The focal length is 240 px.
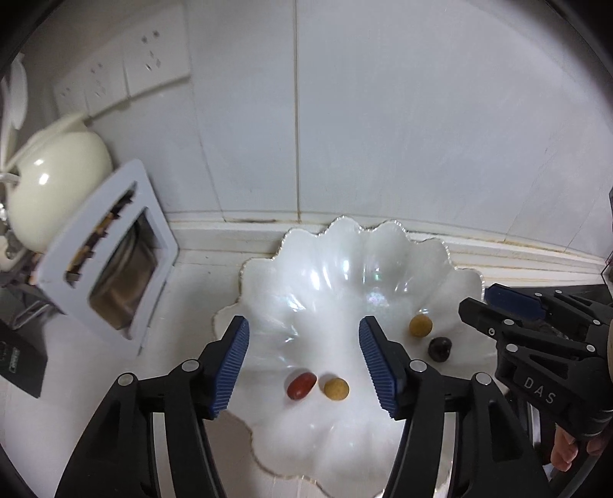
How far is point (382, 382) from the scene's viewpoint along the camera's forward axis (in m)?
0.078

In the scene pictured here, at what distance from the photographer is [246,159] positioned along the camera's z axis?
242 millimetres

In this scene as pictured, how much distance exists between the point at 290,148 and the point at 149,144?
18.0cm

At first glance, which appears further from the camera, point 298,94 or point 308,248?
point 308,248

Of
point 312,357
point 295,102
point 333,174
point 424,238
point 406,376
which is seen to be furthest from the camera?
point 424,238

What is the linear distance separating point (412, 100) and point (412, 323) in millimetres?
233

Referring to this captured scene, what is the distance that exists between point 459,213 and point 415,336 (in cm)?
17.6

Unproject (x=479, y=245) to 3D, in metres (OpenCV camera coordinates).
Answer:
(0.268, -0.022, 0.286)

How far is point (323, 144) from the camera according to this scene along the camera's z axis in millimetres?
224

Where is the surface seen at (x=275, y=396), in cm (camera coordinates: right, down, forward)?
(-2.5, 12.3, 18.7)

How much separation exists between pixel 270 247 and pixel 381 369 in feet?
0.845

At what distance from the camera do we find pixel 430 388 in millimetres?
62

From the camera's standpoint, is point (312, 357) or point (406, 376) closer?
point (406, 376)

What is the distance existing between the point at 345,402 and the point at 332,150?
9.98 inches

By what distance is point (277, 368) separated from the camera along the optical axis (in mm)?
207

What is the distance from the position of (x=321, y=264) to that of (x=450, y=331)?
0.173 m

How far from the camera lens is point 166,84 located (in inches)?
6.53

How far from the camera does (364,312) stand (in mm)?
260

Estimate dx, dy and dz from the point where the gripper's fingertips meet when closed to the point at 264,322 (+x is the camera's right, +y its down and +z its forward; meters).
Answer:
(-0.037, 0.026, 0.090)

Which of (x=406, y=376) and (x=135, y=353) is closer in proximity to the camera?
(x=406, y=376)

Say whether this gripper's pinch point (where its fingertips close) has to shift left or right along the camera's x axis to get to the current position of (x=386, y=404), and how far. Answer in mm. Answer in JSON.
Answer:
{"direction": "right", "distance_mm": 31}

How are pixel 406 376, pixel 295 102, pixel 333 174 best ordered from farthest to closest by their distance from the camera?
1. pixel 333 174
2. pixel 295 102
3. pixel 406 376

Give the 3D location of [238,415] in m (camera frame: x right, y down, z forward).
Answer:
(-0.047, 0.113, 0.139)

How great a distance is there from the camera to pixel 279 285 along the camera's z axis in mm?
240

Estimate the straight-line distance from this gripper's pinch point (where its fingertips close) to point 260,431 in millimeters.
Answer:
98

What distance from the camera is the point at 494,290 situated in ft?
0.476

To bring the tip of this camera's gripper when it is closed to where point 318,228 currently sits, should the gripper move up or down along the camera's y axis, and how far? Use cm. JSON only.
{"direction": "up", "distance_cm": 7.4}
